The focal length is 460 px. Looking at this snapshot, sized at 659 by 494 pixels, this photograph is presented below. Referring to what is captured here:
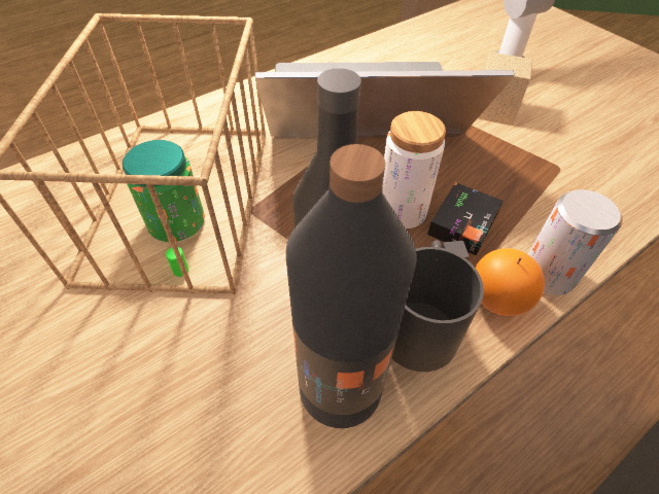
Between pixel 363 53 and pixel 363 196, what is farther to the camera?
pixel 363 53

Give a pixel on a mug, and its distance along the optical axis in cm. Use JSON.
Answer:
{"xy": [437, 298], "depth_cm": 53.8}

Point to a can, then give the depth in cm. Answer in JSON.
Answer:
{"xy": [574, 238], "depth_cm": 48.9}

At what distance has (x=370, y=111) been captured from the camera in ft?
2.156

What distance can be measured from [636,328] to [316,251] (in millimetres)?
1667

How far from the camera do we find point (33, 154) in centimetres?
207.0

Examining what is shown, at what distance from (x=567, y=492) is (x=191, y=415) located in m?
1.199

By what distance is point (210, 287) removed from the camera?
559 mm

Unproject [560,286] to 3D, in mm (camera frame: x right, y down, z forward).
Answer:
(273, 47, 549)

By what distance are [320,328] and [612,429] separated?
4.609 ft

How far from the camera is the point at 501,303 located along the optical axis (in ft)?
1.670

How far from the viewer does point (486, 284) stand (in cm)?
51.5

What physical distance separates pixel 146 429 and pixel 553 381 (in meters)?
1.331

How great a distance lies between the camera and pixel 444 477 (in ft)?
4.148

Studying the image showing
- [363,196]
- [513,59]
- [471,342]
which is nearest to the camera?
[363,196]

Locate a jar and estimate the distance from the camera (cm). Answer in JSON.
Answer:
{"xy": [171, 198], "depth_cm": 55.2}

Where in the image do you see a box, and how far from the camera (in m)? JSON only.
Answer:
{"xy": [512, 92], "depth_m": 0.736}

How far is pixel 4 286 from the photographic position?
568mm

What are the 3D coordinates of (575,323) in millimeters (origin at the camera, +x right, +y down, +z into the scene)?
(828, 259, 1566)

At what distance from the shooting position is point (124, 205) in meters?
0.656

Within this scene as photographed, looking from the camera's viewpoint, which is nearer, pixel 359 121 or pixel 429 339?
pixel 429 339
